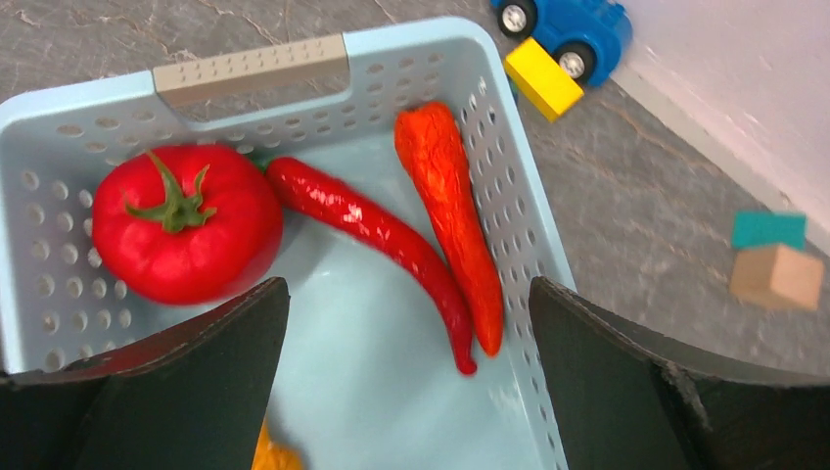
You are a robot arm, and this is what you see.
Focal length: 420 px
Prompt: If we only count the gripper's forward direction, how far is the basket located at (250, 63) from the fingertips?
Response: About 3.3 in.

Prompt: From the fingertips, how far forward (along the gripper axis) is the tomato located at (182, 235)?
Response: About 1.3 in.

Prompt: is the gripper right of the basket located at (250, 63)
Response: Yes.

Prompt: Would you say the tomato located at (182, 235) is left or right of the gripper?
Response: Left.

